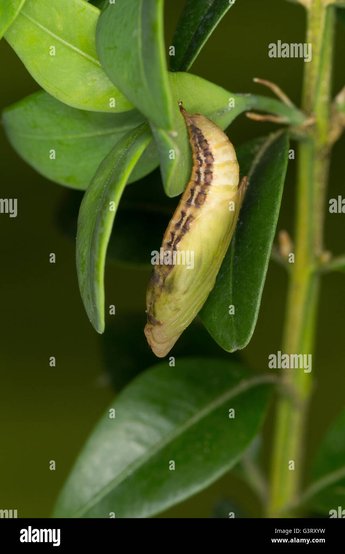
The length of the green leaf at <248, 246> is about 1.9 cm.
